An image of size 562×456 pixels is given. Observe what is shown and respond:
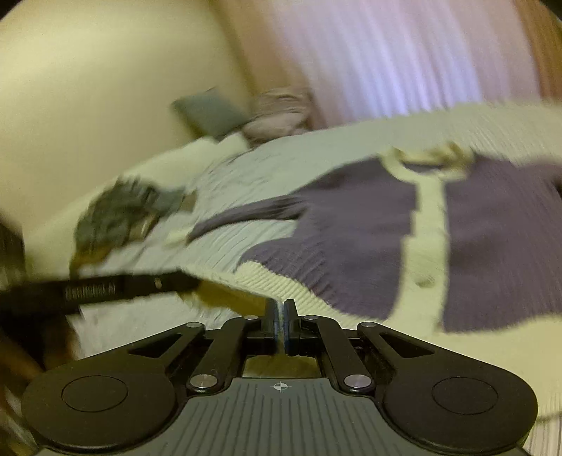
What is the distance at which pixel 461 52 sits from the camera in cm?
102.6

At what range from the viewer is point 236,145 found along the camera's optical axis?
1.536 meters

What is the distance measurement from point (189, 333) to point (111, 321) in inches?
12.61

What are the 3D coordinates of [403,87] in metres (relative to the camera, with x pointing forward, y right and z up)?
(1.393, 0.828, 1.022)

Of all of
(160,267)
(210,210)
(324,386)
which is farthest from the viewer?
(210,210)

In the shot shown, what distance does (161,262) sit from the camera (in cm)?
44.4

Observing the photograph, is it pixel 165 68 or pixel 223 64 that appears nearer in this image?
pixel 165 68

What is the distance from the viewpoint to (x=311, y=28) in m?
1.400

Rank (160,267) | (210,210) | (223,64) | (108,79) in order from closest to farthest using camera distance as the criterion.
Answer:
(160,267) < (210,210) < (108,79) < (223,64)

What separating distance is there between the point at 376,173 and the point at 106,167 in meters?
1.246

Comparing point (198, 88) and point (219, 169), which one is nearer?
point (219, 169)

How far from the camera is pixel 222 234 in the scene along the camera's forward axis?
0.446 m

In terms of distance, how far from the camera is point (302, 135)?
129.8cm

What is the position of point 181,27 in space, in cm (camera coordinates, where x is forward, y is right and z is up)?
(127.7, -70.2, 149.2)

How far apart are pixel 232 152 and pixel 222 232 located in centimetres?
117.6

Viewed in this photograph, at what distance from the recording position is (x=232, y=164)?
3.813 feet

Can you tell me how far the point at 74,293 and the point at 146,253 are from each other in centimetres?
33.5

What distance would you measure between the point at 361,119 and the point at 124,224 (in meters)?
1.671

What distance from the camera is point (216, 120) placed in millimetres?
1451

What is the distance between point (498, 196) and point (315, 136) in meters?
0.964

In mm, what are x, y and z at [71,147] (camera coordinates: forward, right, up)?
(899, -1017, 445)

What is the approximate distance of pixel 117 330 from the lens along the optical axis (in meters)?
0.282

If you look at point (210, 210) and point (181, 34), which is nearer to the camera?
point (210, 210)
